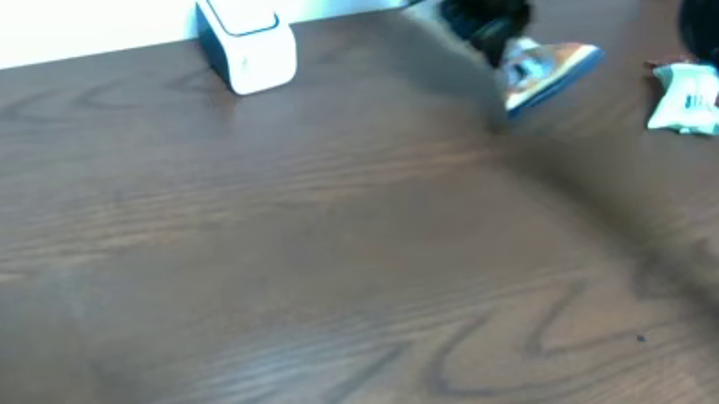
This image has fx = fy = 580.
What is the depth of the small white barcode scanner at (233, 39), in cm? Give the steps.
Physical size ≈ 9.1 cm
Endpoints: (207, 53), (277, 18)
Size in pixels = √((277 − 207)² + (53 − 18)²) = 78 px
Depth = focal length × physical size / size in pixels = 580 × 9.1 / 78 = 67.7 cm
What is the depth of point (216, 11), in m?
0.654
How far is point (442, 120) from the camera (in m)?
0.680
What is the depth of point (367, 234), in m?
0.555
